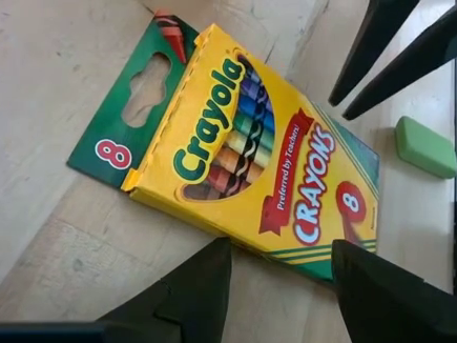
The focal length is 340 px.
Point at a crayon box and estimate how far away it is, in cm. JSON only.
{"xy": [239, 159], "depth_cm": 11.2}
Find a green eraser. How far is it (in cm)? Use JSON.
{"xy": [426, 148], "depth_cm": 18.8}
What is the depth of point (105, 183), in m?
0.096
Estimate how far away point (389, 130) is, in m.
0.189
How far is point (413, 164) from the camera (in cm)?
19.3
